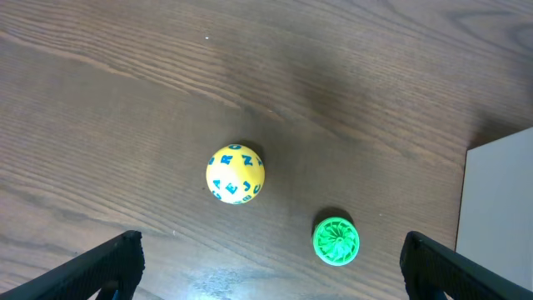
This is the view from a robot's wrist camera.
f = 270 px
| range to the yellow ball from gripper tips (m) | 0.190 |
